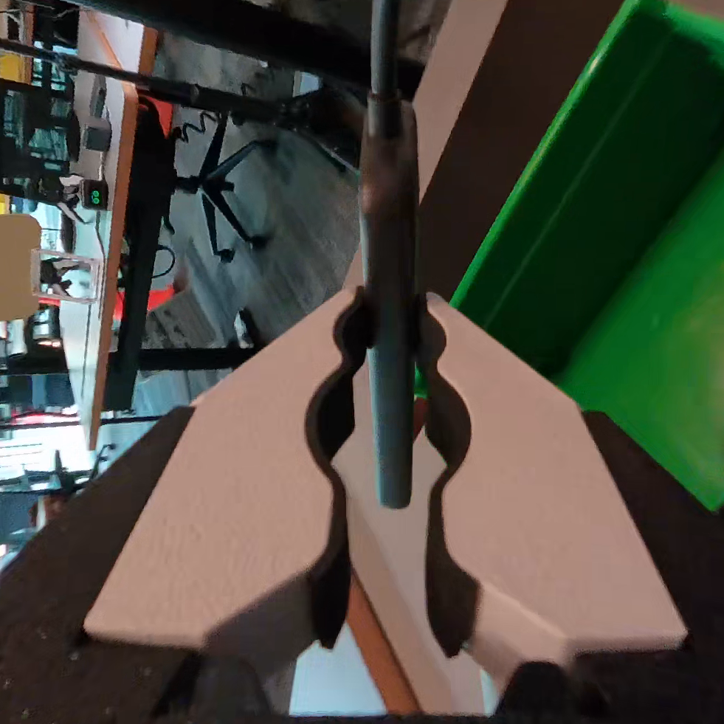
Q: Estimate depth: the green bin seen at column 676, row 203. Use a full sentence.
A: The green bin seen at column 676, row 203 sits 297 mm from the camera.
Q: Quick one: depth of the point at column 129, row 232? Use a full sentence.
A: Looking through the camera, the point at column 129, row 232 is about 1700 mm away.
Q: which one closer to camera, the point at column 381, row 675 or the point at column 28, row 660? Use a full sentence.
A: Checking the point at column 381, row 675 against the point at column 28, row 660, the one with less depth is the point at column 28, row 660.
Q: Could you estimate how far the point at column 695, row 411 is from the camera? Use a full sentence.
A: The estimated depth of the point at column 695, row 411 from the camera is 296 mm.
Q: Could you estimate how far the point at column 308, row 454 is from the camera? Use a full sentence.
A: Looking through the camera, the point at column 308, row 454 is about 88 mm away.
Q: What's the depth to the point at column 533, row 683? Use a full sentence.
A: The point at column 533, row 683 sits 59 mm from the camera.
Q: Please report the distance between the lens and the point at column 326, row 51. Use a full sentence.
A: Measured from the camera, the point at column 326, row 51 is 660 mm away.
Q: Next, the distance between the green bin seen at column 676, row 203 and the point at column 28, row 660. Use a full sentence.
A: The green bin seen at column 676, row 203 and the point at column 28, row 660 sit about 326 mm from each other.
